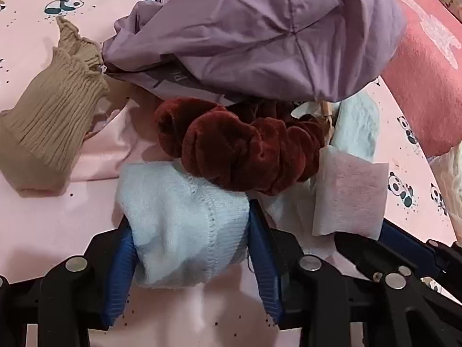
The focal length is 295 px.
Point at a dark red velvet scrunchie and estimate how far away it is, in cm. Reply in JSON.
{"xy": [236, 149], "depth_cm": 10.3}
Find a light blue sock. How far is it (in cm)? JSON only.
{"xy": [183, 227], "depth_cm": 9.5}
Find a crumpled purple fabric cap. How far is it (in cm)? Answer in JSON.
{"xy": [260, 30], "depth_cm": 9.8}
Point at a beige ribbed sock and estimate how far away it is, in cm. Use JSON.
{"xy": [50, 126], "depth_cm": 12.3}
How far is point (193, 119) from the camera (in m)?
0.11
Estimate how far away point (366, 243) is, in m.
0.12
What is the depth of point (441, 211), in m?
0.20
